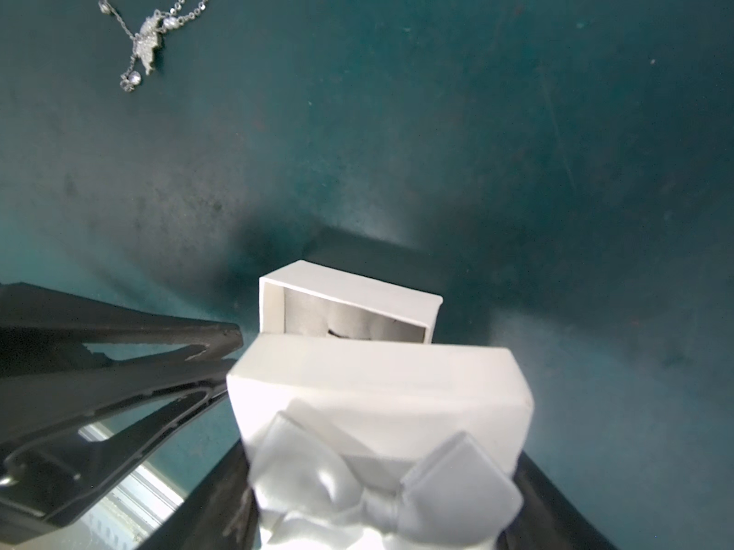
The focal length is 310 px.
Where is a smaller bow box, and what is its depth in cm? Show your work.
Pixel: (382, 430)
Edges: (241, 437), (518, 455)
Apparent size = √((518 - 241)² + (455 - 437)²) = 278 px
Actual size ≈ 6.2 cm
Depth = focal length · actual size / apparent size = 310 · 6.2 / 278 = 6.9 cm
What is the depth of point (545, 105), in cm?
11.0
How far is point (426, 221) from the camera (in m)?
0.133
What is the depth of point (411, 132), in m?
0.127
